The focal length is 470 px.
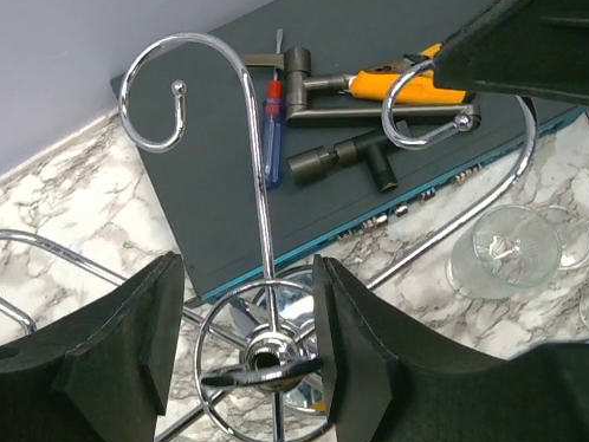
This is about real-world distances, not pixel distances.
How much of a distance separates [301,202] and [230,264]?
0.09 metres

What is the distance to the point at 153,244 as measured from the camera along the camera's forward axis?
1.696 feet

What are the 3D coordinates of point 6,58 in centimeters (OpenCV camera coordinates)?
(-29.1, -16.4, 44.4)

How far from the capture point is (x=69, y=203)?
1.772 feet

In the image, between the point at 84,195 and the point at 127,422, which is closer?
the point at 127,422

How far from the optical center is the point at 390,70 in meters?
0.50

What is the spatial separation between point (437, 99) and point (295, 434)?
35.8cm

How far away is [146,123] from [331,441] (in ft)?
1.26

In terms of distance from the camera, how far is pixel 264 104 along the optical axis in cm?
49.3

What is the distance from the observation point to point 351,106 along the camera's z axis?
49.5 cm

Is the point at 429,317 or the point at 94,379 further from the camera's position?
the point at 429,317

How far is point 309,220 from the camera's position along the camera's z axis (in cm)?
46.6

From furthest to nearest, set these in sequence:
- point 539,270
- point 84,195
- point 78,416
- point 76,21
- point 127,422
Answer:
point 84,195 > point 76,21 > point 539,270 > point 127,422 > point 78,416

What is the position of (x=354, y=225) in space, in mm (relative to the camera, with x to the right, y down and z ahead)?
(58, 4, 463)

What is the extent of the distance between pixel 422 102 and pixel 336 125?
3.53 inches

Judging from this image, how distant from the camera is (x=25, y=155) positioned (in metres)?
0.56

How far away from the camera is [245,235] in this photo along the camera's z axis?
46.6 cm

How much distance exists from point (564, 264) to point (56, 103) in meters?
0.58

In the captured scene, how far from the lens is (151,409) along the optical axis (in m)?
0.11

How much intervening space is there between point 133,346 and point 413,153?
42.5 centimetres

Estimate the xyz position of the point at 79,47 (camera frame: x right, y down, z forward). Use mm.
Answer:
(-232, -187, 480)

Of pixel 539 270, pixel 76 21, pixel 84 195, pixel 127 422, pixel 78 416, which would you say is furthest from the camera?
pixel 84 195

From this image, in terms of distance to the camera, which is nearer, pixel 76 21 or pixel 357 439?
pixel 357 439
